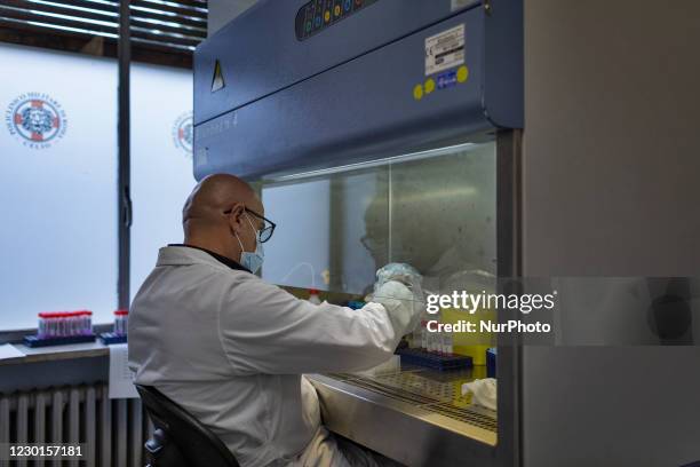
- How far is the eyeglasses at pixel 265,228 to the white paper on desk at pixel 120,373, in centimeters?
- 126.9 centimeters.
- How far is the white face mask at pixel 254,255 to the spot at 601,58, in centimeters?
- 91.1 centimeters.
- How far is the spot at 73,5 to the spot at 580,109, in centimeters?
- 236.9 centimeters.
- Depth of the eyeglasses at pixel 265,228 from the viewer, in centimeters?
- 223.1 centimeters.
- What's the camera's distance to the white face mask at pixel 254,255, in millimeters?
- 2205 millimeters.
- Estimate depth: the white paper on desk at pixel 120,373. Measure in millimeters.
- 3240 millimeters.
